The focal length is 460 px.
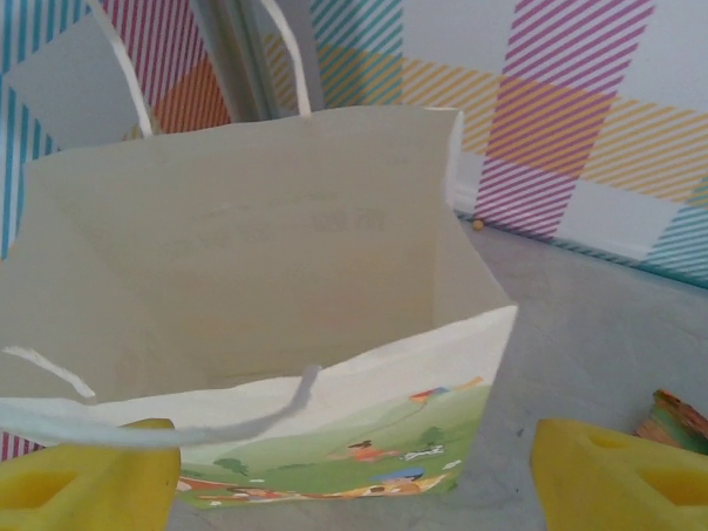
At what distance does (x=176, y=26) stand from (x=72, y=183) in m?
0.249

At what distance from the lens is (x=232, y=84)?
480mm

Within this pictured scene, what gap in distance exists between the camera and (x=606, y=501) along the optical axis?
0.068 metres

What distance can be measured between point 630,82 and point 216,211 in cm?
31.4

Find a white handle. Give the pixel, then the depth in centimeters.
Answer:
(161, 437), 8.6 centimeters

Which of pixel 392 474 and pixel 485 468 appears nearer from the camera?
pixel 392 474

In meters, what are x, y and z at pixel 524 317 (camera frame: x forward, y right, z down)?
(0.436, 0.162, 0.049)

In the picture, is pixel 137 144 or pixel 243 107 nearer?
pixel 137 144

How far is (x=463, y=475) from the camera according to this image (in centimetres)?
36.2

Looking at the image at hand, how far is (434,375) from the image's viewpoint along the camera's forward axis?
17.0cm

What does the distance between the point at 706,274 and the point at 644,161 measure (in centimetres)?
14.9

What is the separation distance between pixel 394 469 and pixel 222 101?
15.77 inches

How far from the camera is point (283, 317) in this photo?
1.131 ft

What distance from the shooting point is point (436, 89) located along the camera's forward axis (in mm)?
418

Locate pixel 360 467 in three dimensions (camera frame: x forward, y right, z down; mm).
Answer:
(248, 4, 110)

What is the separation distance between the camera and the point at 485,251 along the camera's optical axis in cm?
48.4

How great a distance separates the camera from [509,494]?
0.352m

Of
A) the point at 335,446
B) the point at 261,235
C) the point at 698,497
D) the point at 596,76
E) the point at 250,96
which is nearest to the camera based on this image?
the point at 698,497
